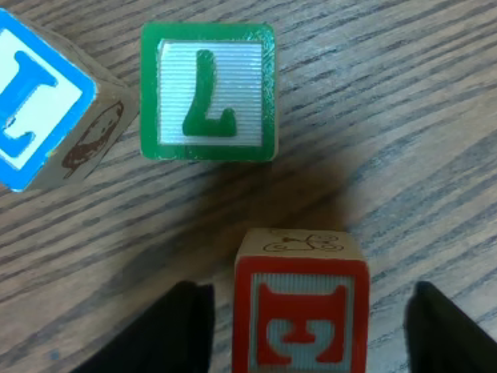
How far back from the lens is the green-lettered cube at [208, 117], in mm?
~94 millimetres
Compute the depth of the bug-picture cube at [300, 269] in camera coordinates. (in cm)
~9.4 centimetres
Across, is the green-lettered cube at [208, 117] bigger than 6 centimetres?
No
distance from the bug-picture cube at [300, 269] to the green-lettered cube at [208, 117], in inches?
~1.5 inches
